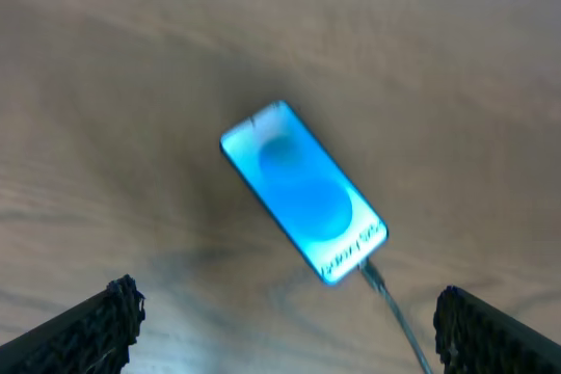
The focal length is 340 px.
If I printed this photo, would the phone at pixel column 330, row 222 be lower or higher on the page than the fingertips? Higher.
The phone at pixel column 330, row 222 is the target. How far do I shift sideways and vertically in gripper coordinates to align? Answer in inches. Right by 1.4 in and down by 3.2 in.
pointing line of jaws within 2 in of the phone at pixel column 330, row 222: No.
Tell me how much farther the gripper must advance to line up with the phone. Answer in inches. About 6.8 in.
